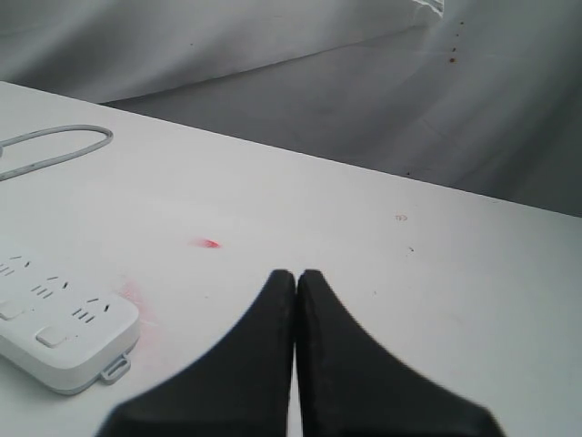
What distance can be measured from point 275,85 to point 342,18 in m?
0.192

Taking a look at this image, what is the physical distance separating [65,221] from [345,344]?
1.393 feet

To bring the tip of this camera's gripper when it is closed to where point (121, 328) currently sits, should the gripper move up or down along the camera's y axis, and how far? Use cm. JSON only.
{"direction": "down", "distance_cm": 4.9}

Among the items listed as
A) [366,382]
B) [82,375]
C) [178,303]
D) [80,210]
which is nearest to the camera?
[366,382]

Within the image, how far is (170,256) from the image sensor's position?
41.3 centimetres

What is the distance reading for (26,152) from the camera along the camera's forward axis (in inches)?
22.00

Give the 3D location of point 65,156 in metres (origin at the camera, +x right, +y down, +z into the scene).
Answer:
(-0.280, -0.055, 0.561)

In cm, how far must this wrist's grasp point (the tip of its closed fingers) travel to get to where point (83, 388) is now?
21.1

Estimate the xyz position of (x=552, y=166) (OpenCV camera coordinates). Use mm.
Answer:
(549, -72, 949)

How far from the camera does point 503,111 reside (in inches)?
36.51

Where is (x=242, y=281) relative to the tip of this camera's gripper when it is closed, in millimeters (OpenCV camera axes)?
(-44, 39, 280)

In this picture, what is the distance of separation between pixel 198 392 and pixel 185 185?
501 mm

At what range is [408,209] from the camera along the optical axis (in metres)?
0.591

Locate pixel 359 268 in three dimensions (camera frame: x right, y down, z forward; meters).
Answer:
(0.070, 0.069, 0.455)

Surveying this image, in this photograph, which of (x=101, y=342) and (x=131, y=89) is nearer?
(x=101, y=342)

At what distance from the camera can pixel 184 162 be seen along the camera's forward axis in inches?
23.75

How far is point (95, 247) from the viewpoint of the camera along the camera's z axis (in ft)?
1.335

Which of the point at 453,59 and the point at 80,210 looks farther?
the point at 453,59

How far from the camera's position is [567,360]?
0.387 m

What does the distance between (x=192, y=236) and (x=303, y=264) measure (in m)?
0.115

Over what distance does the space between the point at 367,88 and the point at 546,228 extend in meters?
0.476

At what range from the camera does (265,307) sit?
0.094m

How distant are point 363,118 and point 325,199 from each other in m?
0.448

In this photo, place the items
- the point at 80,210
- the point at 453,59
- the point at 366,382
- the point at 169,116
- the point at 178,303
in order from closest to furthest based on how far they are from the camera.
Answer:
the point at 366,382 < the point at 178,303 < the point at 80,210 < the point at 453,59 < the point at 169,116

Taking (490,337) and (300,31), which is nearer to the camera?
(490,337)

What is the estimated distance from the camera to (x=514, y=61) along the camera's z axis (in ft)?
2.947

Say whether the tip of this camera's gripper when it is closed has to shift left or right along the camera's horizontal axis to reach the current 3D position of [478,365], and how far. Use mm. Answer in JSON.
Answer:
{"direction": "right", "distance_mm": 150}
